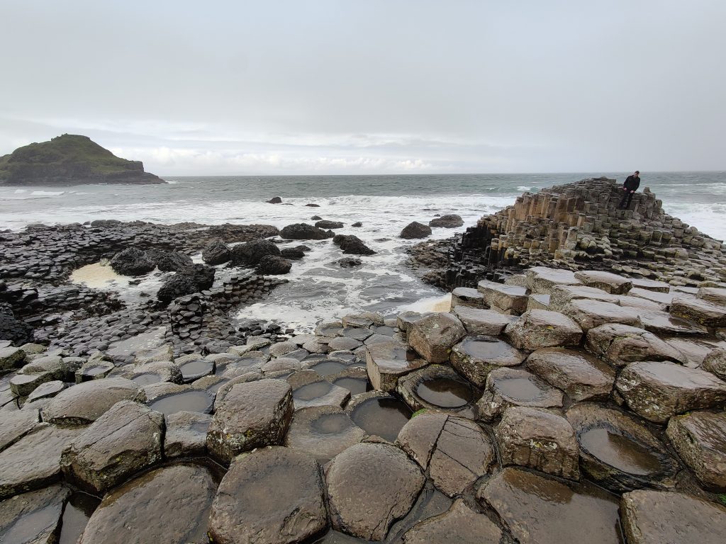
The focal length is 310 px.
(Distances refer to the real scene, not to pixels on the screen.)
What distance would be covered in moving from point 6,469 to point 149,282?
448 inches

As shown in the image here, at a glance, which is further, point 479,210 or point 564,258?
point 479,210

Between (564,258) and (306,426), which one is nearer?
(306,426)

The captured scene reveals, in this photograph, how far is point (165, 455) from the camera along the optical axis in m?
2.39

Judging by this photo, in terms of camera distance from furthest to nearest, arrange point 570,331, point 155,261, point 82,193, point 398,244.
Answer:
point 82,193, point 398,244, point 155,261, point 570,331

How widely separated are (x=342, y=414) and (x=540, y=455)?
1.78 metres

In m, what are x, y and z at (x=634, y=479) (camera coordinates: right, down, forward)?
(1.83, 1.40, 2.10)

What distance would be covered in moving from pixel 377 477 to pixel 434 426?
689mm

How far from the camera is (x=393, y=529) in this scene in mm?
1947

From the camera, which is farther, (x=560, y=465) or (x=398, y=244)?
(x=398, y=244)

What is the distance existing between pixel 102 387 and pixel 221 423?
5.23 feet

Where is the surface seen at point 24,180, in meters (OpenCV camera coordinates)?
(-79.47, -21.39, 73.19)

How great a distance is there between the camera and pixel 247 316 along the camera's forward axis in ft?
31.8

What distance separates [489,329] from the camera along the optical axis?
153 inches

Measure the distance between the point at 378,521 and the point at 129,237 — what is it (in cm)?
2059

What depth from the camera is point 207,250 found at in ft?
51.3

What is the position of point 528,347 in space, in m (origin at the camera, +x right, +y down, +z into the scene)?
(1.82, 0.83, 3.43)

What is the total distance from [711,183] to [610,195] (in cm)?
5836

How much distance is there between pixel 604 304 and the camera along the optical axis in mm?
3789

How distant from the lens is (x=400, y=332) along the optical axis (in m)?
5.30

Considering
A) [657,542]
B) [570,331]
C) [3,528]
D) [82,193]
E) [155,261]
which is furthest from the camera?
[82,193]

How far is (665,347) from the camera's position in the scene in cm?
294

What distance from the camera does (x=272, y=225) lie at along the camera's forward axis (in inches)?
966
